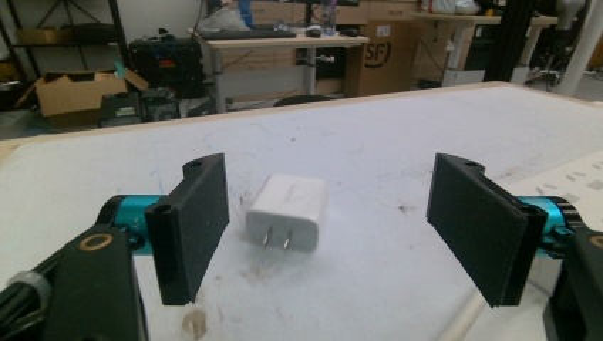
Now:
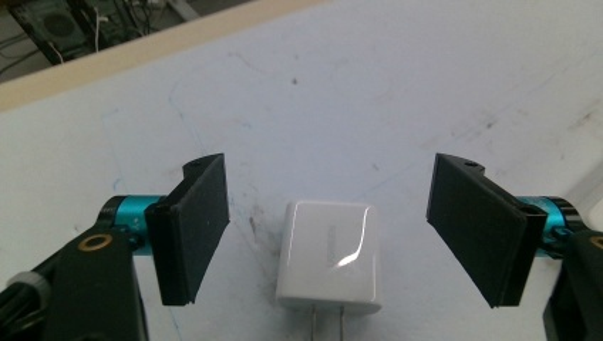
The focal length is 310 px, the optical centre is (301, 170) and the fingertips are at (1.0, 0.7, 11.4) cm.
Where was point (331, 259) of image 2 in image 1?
[287, 199]
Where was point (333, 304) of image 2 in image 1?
[284, 229]
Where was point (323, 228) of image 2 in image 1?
[287, 185]
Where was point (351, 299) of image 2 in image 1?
[296, 216]
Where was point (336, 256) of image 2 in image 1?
[291, 198]
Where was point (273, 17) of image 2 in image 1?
[288, 110]
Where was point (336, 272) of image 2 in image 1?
[289, 204]
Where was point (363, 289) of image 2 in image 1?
[305, 213]
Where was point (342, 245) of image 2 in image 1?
[297, 193]
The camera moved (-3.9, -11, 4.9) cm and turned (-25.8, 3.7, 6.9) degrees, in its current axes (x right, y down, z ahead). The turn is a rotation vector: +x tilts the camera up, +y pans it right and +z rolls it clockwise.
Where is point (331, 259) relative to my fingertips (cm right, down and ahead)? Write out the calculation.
In image 1: (287, 199)
Lens distortion: small
With the camera's turn undone = (287, 199) rotated by (25.8, -3.7, -6.9) degrees = (260, 57)
Disparity in y = 57 - 259 = -202 px
Pixels from centre = 57 - 170 = -113 px
Depth = (focal length * move down - pixels from centre * move ahead) / disparity = (310 * (-11) - (-113) * 4.9) / (-202) = (-3410 - (-553.7)) / (-202) = -2856.3 / (-202) = 14.1 cm
Right of the camera = (x - centre x) * depth / focal length = (331 - 301) * 14.1 / 310 = 1.4 cm
Down from the camera = (y - centre y) * depth / focal length = (259 - 170) * 14.1 / 310 = 4.0 cm
From the fingertips = (right, down, depth) - fingertips = (1.4, 4.0, 14.1) - (1.0, 0.7, 11.4) = (0.4, 3.3, 2.7) cm
Would the fingertips close on that exact spot? no
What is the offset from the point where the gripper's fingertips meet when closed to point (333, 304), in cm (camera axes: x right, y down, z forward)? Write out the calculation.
In image 1: (284, 229)
Lens distortion: small
With the camera's turn undone = (284, 229) rotated by (25.8, -3.7, -6.9) degrees = (262, 90)
Disparity in y = 90 - 304 = -214 px
Pixels from centre = 90 - 170 = -80 px
Depth = (focal length * move down - pixels from centre * move ahead) / disparity = (310 * (-11) - (-80) * 4.9) / (-214) = (-3410 - (-392)) / (-214) = -3018 / (-214) = 14.1 cm
Right of the camera = (x - centre x) * depth / focal length = (333 - 301) * 14.1 / 310 = 1.5 cm
Down from the camera = (y - centre y) * depth / focal length = (304 - 170) * 14.1 / 310 = 6.1 cm
From the fingertips = (right, down, depth) - fingertips = (1.5, 6.1, 14.1) - (1.0, 0.7, 11.4) = (0.5, 5.4, 2.7) cm
Would the fingertips close on that exact spot? no
